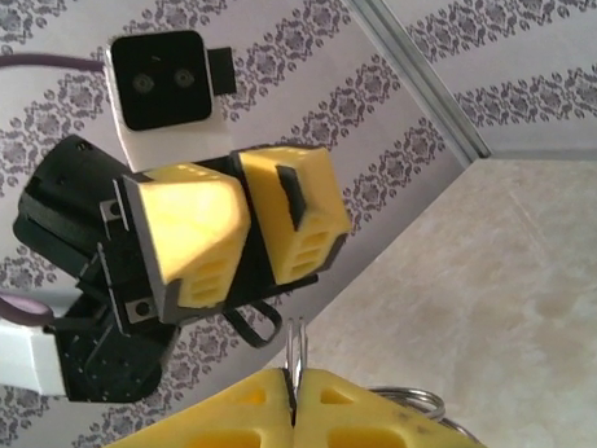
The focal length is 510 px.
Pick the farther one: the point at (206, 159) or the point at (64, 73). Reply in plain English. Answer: Checking the point at (206, 159) against the point at (64, 73), the farther from the camera turns out to be the point at (64, 73).
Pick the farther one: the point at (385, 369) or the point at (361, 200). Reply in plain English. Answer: Checking the point at (385, 369) against the point at (361, 200), the farther from the camera turns out to be the point at (361, 200).
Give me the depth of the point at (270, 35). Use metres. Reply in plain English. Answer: The point at (270, 35) is at a depth of 0.772 m.
